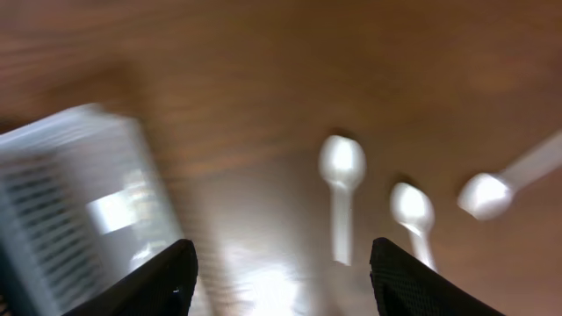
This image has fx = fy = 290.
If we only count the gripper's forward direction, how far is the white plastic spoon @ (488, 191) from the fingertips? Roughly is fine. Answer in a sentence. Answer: Depth-wise, along the approach, the white plastic spoon @ (488, 191) lies in front of the fingers by 24 cm.
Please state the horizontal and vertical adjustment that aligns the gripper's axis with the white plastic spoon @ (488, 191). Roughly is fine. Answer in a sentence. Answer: The sideways and vertical offset from the gripper's axis to the white plastic spoon @ (488, 191) is 27 cm right and 12 cm down.
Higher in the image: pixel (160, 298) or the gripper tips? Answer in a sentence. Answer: The gripper tips are higher in the image.
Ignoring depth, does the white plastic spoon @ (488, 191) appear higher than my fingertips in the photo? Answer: Yes.
